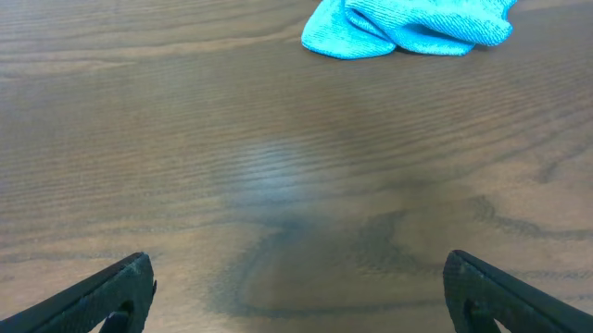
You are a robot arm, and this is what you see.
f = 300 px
sensor-to-spot at pixel (x=200, y=186) distance: 207 mm.
the spot at pixel (x=473, y=95) camera depth: 244 mm.
the spot at pixel (x=94, y=208) distance from viewpoint: 200 mm.
measured depth of the spot at pixel (x=514, y=216): 191 mm.
Euclidean the spot at pixel (x=215, y=88)–the spot at pixel (x=375, y=181): 151 mm.
